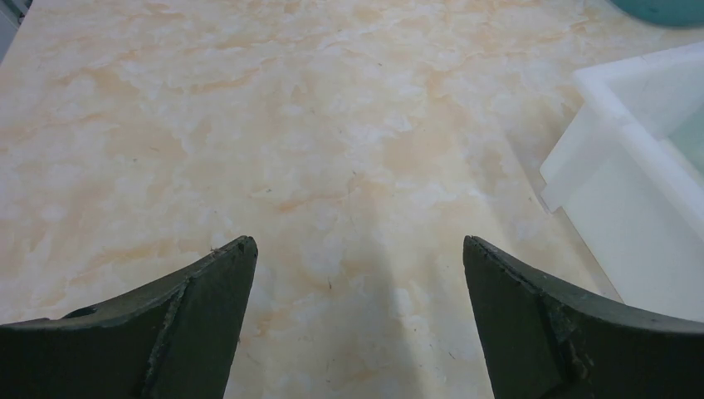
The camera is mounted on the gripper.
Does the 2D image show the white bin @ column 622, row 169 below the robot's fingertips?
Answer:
No.
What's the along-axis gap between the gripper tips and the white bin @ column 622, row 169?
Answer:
3.5 cm.
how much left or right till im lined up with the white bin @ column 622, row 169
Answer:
12.2 cm to the right.
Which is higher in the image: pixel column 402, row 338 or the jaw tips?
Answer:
The jaw tips.
